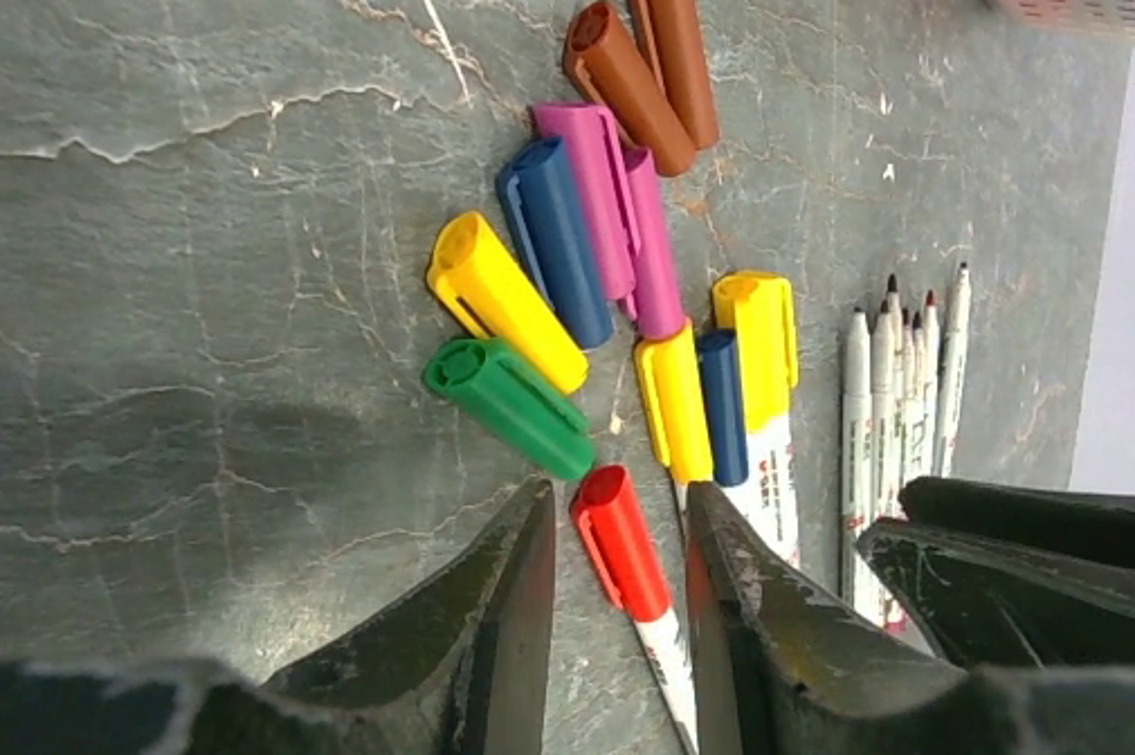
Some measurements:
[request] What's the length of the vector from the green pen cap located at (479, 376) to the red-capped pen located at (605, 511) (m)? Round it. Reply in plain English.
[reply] In the real scene, the green pen cap located at (479, 376) and the red-capped pen located at (605, 511) are separated by 0.05 metres, point to point.
